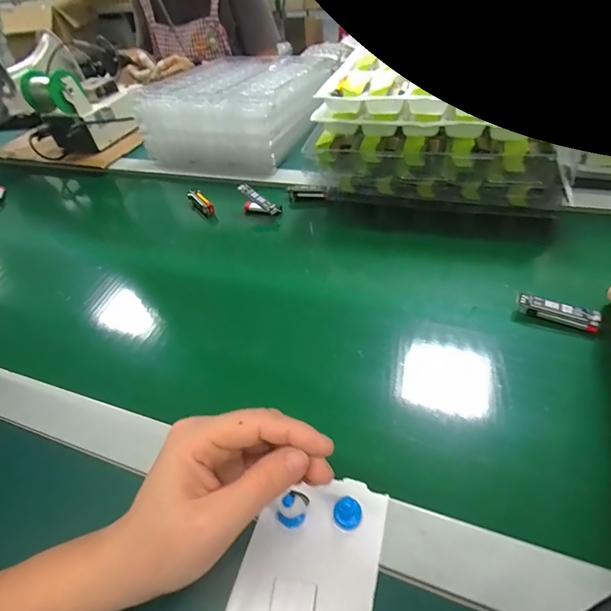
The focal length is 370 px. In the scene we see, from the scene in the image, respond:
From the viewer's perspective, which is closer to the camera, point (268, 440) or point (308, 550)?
point (268, 440)

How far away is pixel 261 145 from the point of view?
58.5 centimetres

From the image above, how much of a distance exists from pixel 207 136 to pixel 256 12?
0.652 meters

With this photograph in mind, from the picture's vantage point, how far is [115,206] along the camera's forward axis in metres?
0.805

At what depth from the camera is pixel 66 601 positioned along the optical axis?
17.2 centimetres

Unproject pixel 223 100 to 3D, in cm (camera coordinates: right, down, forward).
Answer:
(-12.7, -32.0, 58.1)

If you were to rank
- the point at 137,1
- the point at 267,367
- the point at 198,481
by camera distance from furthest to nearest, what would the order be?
the point at 137,1, the point at 267,367, the point at 198,481

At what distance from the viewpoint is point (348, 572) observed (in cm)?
22.6

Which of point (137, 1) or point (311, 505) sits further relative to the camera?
point (137, 1)

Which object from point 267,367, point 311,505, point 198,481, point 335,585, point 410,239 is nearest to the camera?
point 198,481

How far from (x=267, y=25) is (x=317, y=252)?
0.814m

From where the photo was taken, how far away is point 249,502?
0.581 ft

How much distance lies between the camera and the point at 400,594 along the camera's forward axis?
21.4cm

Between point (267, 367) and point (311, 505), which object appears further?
point (267, 367)

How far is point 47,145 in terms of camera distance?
78.2 centimetres

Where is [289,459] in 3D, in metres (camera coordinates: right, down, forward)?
(-0.008, 0.078, 0.189)

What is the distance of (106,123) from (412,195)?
0.617 m

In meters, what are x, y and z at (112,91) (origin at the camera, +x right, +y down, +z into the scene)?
(-0.399, -0.443, 0.772)

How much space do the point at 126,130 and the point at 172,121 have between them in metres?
0.240

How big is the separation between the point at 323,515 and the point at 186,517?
113 millimetres

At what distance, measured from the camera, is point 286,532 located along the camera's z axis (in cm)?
24.3

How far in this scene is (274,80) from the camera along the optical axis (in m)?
0.661

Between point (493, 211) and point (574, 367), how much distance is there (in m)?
0.268
